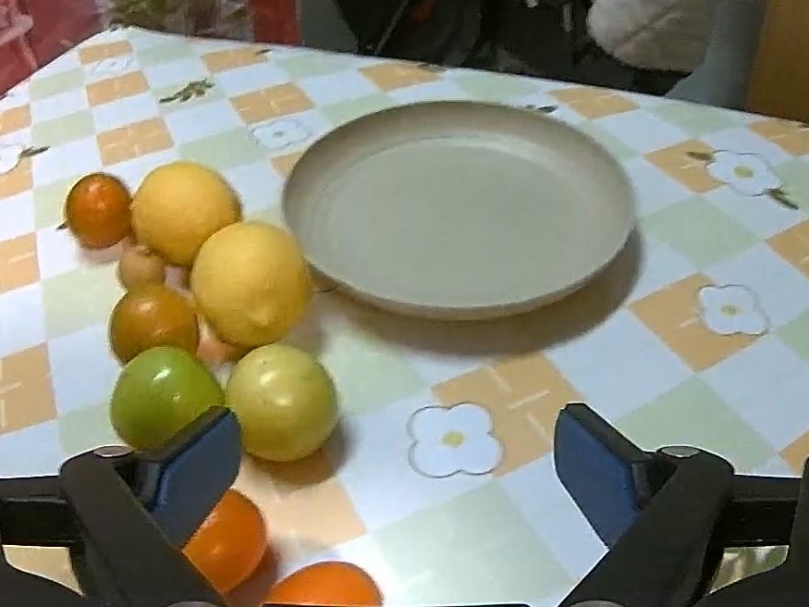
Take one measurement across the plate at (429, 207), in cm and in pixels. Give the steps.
Real size ≈ 19.3 cm
Opposite edges: (283, 210), (634, 210)
Size in the image = 634 − 283 = 351 px
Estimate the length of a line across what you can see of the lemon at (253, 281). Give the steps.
Real size ≈ 5.2 cm
Opposite edges: (200, 308), (302, 257)
Size in the image = √((302 − 200)² + (308 − 257)²) = 114 px
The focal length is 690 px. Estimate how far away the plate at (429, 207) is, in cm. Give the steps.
Distance from the camera = focal length × real size / size in the image = 690 × 19.3 / 351 = 37.9 cm
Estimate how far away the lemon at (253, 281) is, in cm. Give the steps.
Distance from the camera = focal length × real size / size in the image = 690 × 5.2 / 114 = 31.5 cm
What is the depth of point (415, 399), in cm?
30.1
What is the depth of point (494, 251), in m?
0.370
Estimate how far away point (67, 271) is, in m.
0.376
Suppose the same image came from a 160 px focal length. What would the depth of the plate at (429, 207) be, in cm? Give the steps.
Distance from the camera = focal length × real size / size in the image = 160 × 19.3 / 351 = 8.8 cm
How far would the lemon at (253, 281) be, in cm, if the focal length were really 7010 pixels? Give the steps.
Distance from the camera = focal length × real size / size in the image = 7010 × 5.2 / 114 = 319.8 cm
